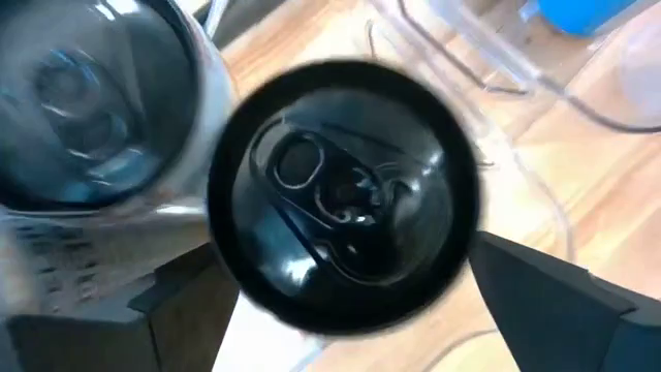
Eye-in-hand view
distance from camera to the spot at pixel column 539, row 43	23 centimetres
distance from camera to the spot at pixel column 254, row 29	23 centimetres
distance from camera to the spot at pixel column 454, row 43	23 centimetres
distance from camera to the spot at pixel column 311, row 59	23 centimetres
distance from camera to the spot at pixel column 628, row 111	23 centimetres
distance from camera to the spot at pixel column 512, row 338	9 centimetres
